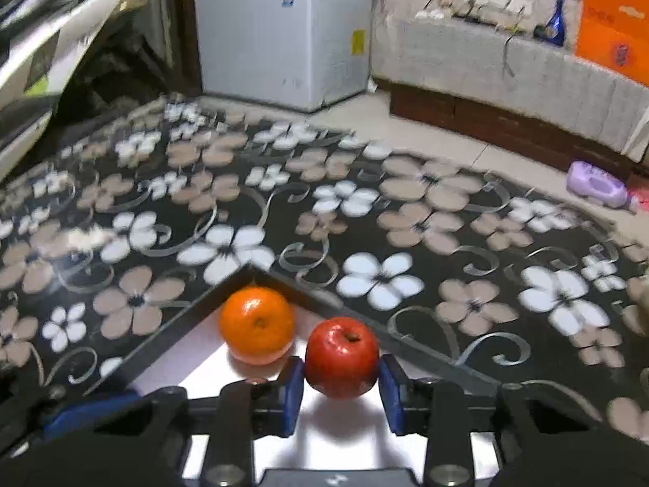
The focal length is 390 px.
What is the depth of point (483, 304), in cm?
25.6
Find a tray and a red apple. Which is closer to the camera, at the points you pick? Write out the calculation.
Tray: pixel (178, 333), depth ≈ 19.0 cm
Red apple: pixel (343, 362), depth ≈ 13.1 cm
Depths: 13.1 < 19.0
Answer: red apple
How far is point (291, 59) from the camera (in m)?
1.590
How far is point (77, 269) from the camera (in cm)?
27.6
